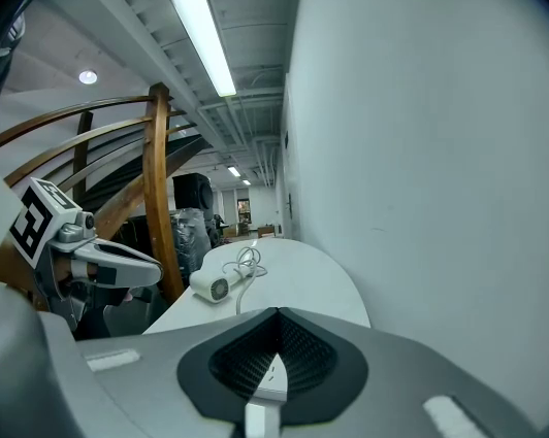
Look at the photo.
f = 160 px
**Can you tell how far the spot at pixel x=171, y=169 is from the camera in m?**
It's roughly 1.58 m from the lens.

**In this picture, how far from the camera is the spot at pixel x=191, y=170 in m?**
Somewhere near 3.61 m.

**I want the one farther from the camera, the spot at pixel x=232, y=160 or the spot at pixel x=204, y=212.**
The spot at pixel x=232, y=160 is the more distant one.

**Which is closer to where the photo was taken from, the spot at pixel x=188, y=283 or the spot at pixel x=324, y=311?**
I'd say the spot at pixel x=324, y=311.

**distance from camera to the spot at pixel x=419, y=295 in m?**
0.18 m.

